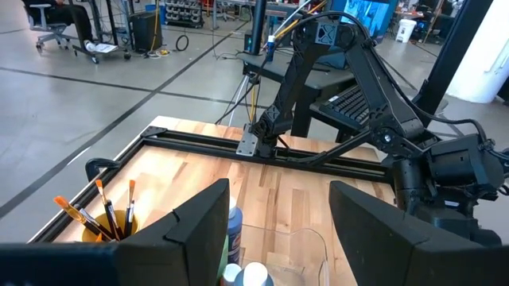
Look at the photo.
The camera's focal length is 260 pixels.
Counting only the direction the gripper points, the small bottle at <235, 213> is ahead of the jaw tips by 23.6 centimetres.
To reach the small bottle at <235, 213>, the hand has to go left.
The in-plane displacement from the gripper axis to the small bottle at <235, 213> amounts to 4.3 centimetres to the left and 17.5 centimetres down.
